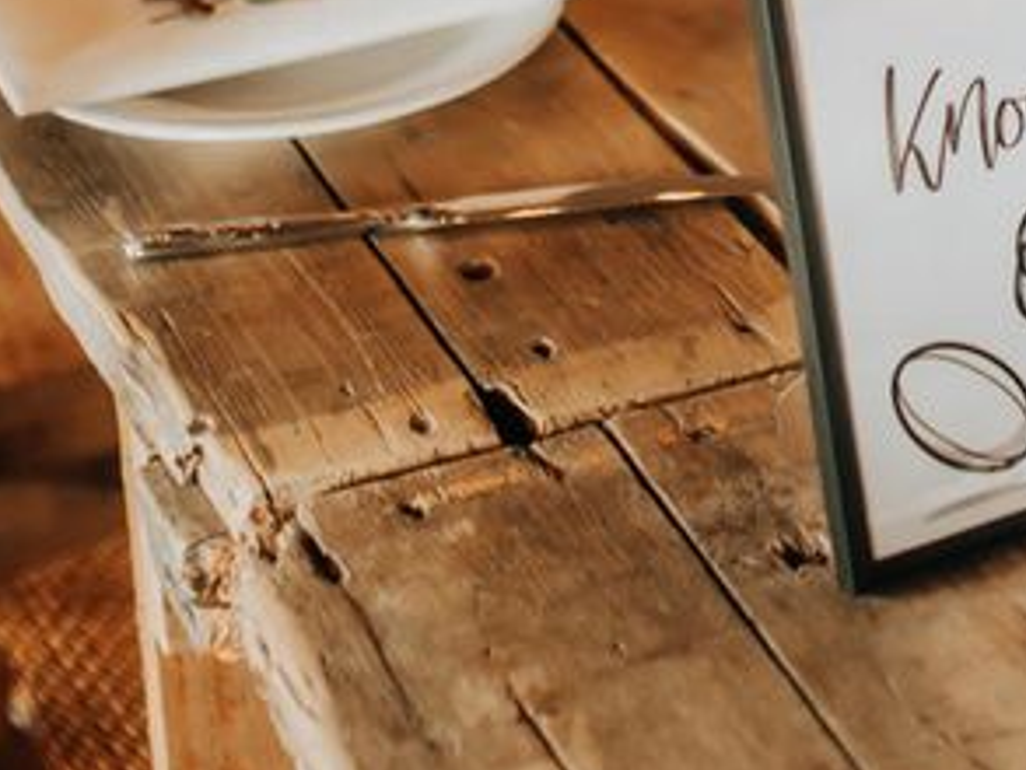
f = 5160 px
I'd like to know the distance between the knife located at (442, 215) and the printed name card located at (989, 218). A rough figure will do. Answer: 27 cm
